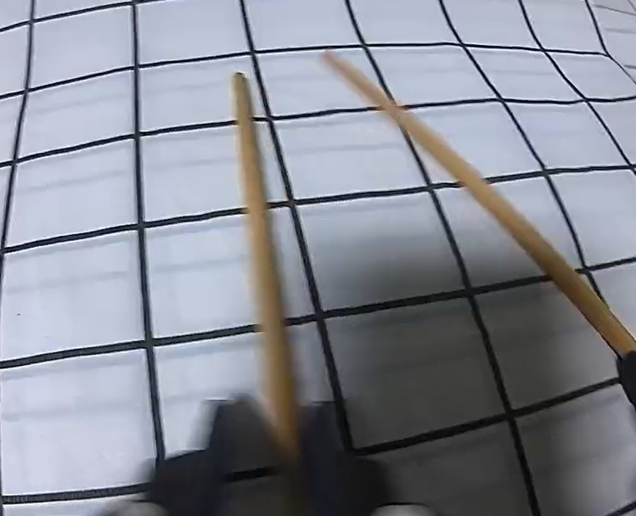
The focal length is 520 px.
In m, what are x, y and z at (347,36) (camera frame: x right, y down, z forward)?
(0.014, -0.095, 0.209)

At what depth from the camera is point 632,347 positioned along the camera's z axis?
0.483ft

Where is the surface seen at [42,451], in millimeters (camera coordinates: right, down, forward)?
(-71, 50, 115)

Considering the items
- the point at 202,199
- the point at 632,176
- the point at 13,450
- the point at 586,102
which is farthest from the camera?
the point at 586,102

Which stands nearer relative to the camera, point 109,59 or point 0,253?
point 0,253

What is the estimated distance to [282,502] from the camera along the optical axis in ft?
0.382

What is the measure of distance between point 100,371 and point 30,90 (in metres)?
0.126

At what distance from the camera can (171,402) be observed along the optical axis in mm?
126

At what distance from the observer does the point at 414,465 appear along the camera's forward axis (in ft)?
0.409

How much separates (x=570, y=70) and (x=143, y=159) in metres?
0.197

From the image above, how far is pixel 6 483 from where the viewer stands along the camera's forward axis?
0.358 ft

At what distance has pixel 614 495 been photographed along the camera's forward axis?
0.403 ft

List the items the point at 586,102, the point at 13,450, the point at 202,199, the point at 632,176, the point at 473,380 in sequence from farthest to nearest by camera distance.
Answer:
the point at 586,102 > the point at 632,176 > the point at 202,199 > the point at 473,380 > the point at 13,450

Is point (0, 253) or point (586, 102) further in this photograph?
point (586, 102)

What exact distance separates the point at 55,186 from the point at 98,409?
8.0cm

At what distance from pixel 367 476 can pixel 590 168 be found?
15.6 centimetres

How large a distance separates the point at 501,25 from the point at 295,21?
10.2 cm

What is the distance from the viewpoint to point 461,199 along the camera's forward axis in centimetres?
16.9

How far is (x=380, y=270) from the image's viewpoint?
15.3 centimetres

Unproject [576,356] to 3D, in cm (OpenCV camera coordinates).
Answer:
(8.0, 2.9, 14.4)

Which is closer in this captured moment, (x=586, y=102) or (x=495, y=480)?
(x=495, y=480)

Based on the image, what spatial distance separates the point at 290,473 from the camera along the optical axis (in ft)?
0.396

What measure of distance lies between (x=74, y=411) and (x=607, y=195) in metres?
0.195
